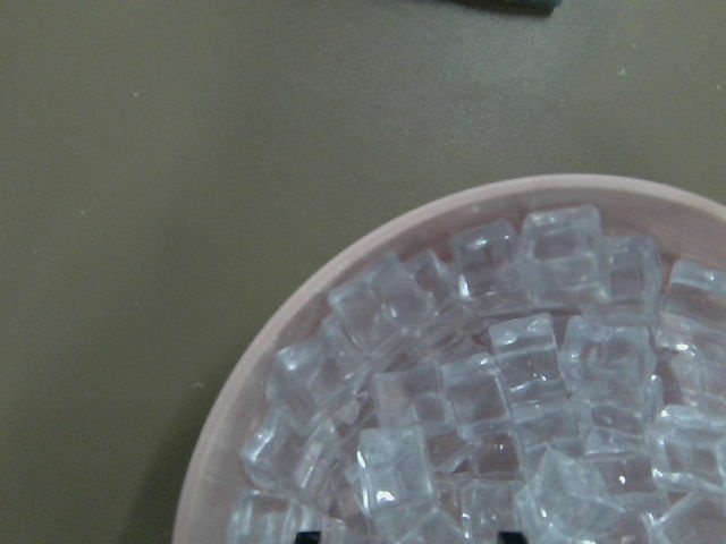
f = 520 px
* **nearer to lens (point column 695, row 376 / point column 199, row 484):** Point column 199, row 484.
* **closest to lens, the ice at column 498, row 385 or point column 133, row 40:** The ice at column 498, row 385.
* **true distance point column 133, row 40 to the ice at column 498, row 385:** 19.8 centimetres.
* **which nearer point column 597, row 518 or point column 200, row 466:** Point column 200, row 466.
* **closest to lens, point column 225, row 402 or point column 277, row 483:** Point column 225, row 402.
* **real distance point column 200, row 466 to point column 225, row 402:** 1.6 centimetres.
